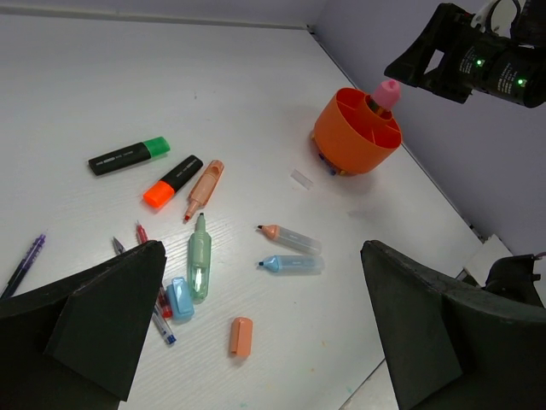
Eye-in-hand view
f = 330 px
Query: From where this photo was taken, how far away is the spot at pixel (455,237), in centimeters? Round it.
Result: 70
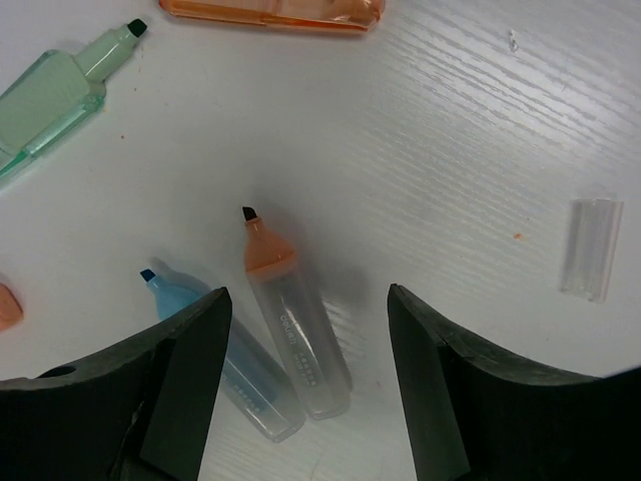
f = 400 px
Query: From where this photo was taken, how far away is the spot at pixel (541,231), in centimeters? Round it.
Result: 16
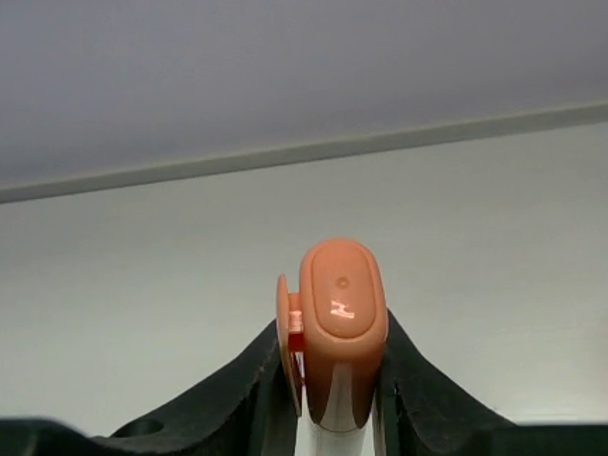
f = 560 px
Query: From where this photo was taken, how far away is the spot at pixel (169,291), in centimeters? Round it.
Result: 56
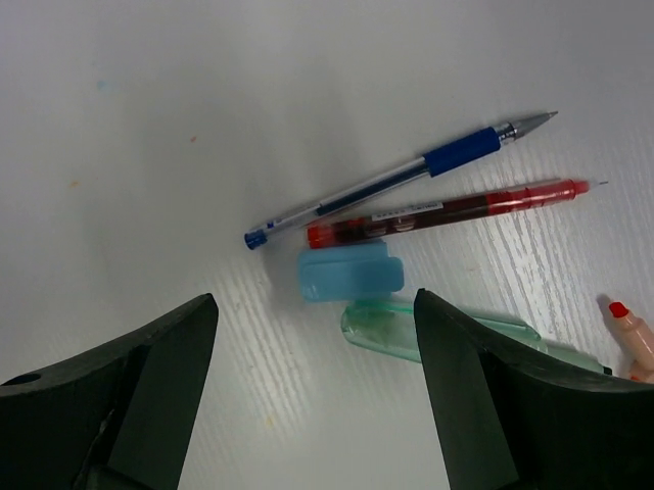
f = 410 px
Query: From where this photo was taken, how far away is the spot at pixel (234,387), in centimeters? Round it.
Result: 20
